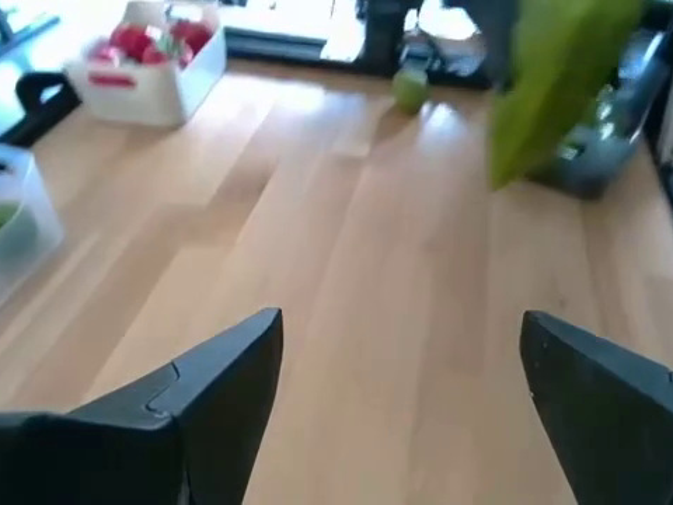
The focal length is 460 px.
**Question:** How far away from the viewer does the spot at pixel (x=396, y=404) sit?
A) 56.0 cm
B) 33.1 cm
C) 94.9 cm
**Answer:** B

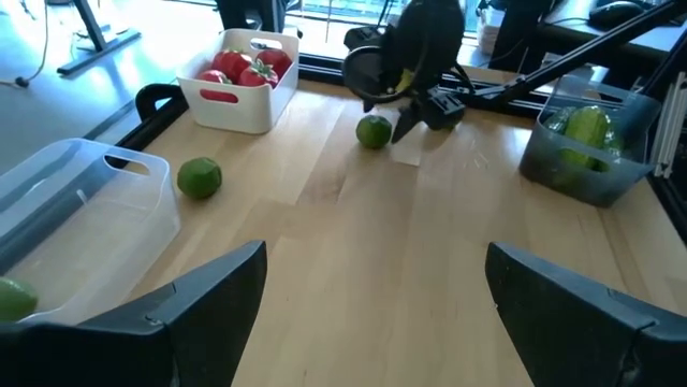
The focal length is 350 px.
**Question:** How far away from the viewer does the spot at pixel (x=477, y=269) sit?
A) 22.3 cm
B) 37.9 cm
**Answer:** B

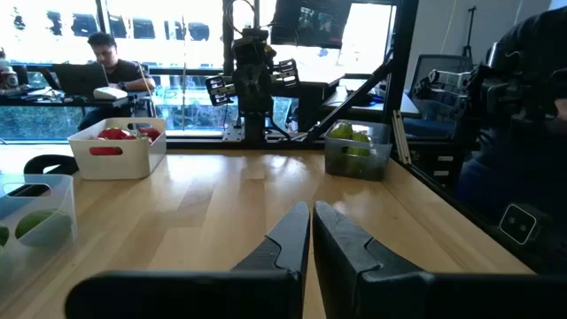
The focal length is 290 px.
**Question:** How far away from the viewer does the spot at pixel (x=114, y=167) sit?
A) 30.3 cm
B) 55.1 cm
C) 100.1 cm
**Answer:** B

